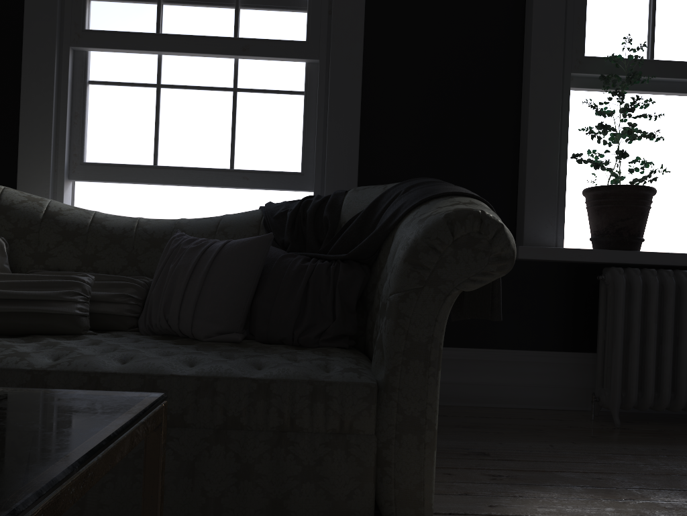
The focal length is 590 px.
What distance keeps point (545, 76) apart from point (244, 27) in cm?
169

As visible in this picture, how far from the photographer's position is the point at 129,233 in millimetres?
2735

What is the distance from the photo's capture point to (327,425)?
174 cm

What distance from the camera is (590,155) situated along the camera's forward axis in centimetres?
340

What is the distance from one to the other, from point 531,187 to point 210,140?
181 centimetres

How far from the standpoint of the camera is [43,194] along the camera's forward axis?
3217 millimetres

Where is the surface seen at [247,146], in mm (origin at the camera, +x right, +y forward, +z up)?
(-540, 3360, 694)

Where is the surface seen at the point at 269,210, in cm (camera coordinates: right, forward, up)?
(-34, 276, 27)

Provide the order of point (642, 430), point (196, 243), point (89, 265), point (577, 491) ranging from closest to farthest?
point (577, 491) < point (196, 243) < point (89, 265) < point (642, 430)

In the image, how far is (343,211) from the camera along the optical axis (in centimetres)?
258

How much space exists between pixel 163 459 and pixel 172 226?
210cm

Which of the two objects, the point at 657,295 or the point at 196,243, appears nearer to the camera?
the point at 196,243

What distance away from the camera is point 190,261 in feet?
7.79

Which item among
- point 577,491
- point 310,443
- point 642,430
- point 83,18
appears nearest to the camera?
point 310,443

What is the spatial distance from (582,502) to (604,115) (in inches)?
82.5

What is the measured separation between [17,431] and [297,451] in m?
1.19

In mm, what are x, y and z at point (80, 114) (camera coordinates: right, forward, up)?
(-1459, 3304, 862)

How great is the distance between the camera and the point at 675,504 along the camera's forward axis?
6.60 feet

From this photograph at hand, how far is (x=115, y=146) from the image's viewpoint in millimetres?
3338

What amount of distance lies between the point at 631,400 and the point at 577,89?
1743mm

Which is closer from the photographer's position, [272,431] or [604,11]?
[272,431]

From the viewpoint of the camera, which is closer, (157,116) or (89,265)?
(89,265)

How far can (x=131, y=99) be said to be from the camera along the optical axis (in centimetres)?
334
